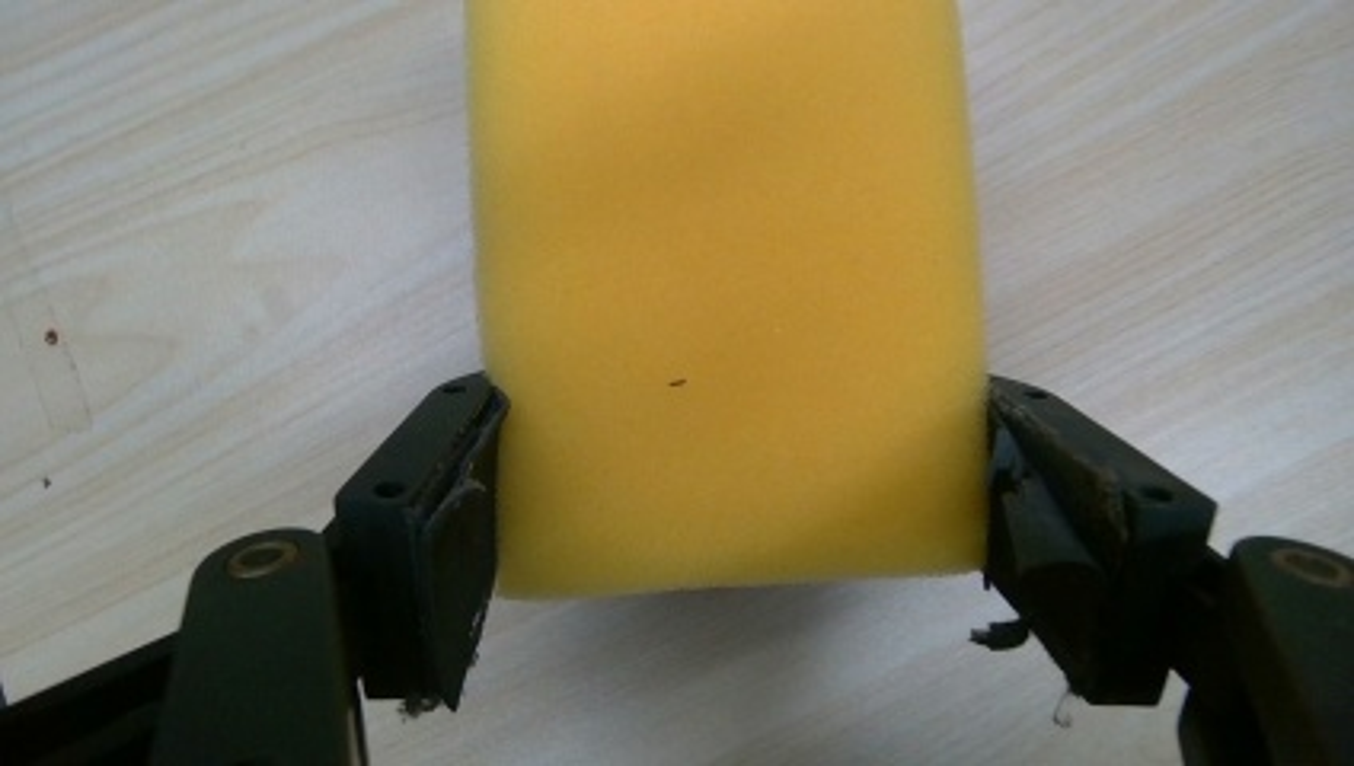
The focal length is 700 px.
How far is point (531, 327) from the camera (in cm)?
9.3
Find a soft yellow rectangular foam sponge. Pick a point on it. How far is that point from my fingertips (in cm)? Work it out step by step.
Where the fingertips would meet: pixel (736, 429), depth ~ 11.4 cm
Soft yellow rectangular foam sponge: pixel (729, 295), depth ~ 9.2 cm
Forward = object depth - fingertip depth = 9.2 - 11.4 = -2.2 cm
Right of the fingertips ~ -0.3 cm
Down from the fingertips ~ -1.9 cm
Distance = sqrt(forward**2 + right**2 + down**2) = sqrt((-2.2)**2 + (-0.3)**2 + (-1.9)**2) = 2.9 cm
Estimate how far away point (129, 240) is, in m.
0.159
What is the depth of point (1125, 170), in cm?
15.3
